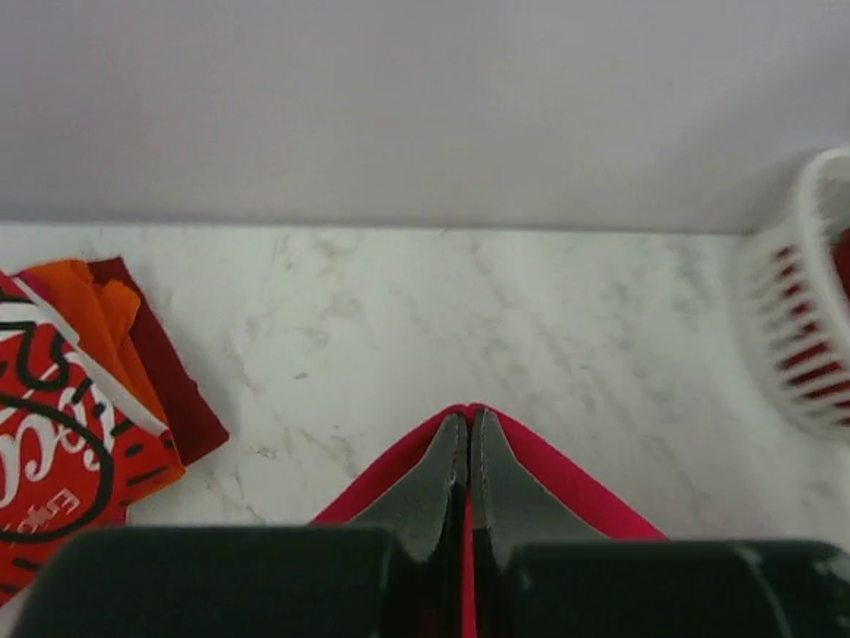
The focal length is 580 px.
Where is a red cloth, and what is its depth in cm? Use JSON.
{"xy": [196, 428], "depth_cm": 47.0}
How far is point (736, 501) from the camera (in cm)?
61.1
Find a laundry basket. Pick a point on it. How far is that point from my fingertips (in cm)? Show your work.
Where the fingertips would meet: at (469, 425), depth ≈ 14.9 cm
Laundry basket: at (843, 391), depth ≈ 56.9 cm
Ahead = object depth − fingertip depth = 56.9 − 14.9 = 42.0 cm
Right of the fingertips ≈ 37.0 cm
Down from the fingertips ≈ 1.9 cm
Total distance = √(ahead² + right² + down²) = √(42.0² + 37.0² + 1.9²) = 56.0 cm
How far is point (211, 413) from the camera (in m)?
0.48
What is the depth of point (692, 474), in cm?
61.2
